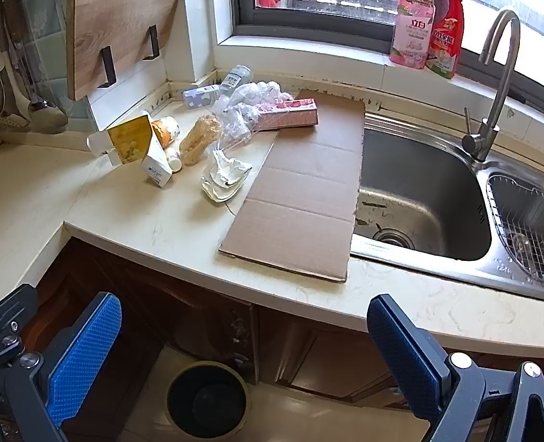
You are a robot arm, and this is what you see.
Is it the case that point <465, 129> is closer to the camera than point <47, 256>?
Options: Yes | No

No

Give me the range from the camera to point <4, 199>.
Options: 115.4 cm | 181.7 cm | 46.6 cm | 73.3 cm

46.6 cm

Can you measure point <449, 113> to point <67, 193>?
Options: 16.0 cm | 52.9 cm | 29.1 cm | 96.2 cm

96.2 cm

